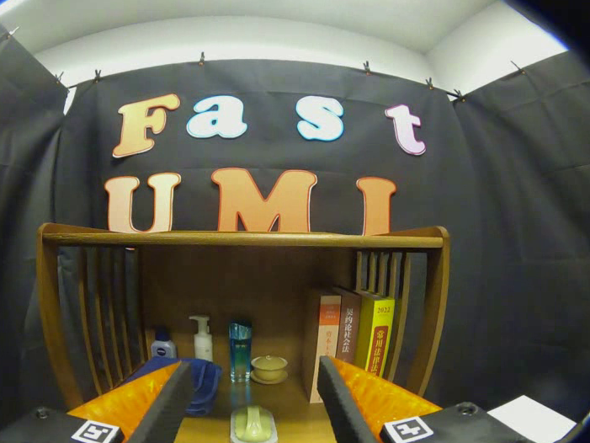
| the point at (62, 149)-the point at (130, 338) closer to camera | the point at (130, 338) |
| the point at (87, 274) camera depth | 38.8 cm |
| the point at (87, 274) to the point at (161, 58) straight line | 117.7 cm |
| range to the point at (71, 280) | 81.8 cm |
